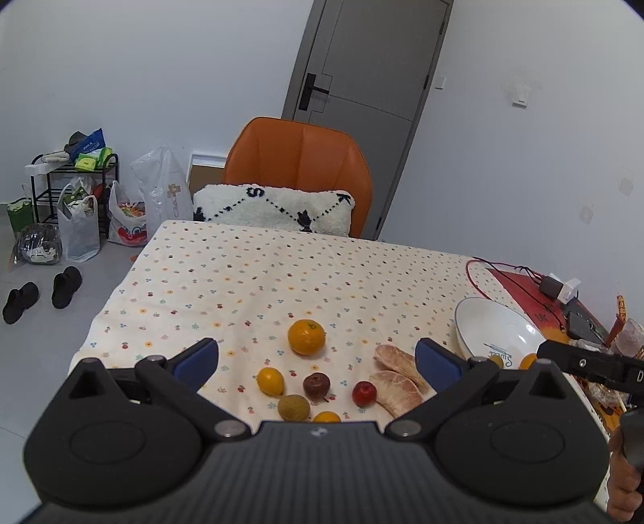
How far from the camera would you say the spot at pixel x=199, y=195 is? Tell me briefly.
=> From the lens, the spot at pixel x=199, y=195 is about 72.2 centimeters away.
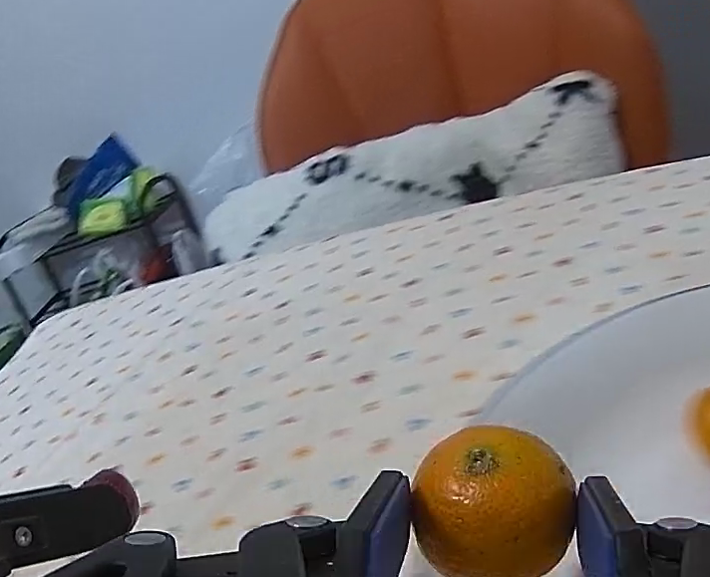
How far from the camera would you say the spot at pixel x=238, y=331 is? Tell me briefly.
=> From the lens, the spot at pixel x=238, y=331 is about 45.9 centimeters away.
